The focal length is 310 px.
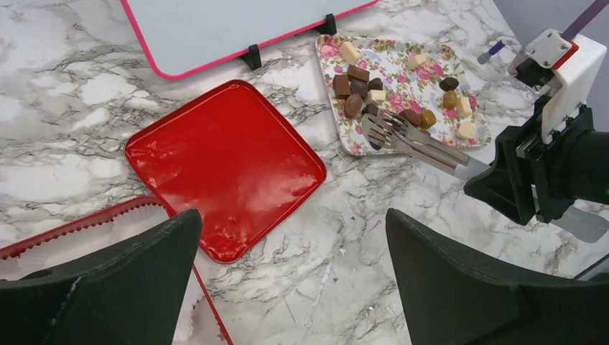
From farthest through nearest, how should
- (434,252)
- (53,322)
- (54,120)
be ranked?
1. (54,120)
2. (434,252)
3. (53,322)

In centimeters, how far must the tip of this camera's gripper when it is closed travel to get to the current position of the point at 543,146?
22.3

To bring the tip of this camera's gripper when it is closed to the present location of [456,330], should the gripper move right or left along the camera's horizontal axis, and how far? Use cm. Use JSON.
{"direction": "right", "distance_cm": 4.7}

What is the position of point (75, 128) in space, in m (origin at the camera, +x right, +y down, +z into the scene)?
(-0.259, -0.054, 0.344)

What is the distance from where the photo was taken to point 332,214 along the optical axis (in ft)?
1.337

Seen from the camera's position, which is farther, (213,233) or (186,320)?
(213,233)

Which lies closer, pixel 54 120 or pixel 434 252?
pixel 434 252

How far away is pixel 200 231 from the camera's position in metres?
0.149

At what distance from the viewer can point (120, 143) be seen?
1.160 ft

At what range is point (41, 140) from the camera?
0.329 m

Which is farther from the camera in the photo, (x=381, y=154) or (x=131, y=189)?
(x=381, y=154)

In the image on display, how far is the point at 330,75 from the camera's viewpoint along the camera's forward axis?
48.7 centimetres

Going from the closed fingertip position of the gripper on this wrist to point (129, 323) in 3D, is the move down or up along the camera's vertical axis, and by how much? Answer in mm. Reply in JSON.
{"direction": "down", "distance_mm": 23}

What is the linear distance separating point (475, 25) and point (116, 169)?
74.5cm

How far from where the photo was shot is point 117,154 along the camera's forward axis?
1.142ft

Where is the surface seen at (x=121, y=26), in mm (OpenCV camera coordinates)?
(-245, -198, 405)

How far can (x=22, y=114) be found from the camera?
33.2cm

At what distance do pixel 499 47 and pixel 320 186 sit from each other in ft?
1.590

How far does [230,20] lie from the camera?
39.6cm

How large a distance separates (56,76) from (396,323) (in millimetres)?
501

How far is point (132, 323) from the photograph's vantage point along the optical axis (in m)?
0.089

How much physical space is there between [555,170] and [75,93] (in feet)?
1.616

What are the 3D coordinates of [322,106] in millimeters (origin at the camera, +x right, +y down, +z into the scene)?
(23, -104, 464)

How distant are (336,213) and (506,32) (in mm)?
643

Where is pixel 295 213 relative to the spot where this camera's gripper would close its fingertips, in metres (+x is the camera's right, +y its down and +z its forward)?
(-0.008, 0.028, 0.243)

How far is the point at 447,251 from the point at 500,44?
0.669 meters

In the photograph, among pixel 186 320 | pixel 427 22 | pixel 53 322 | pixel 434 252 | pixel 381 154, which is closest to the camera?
pixel 53 322
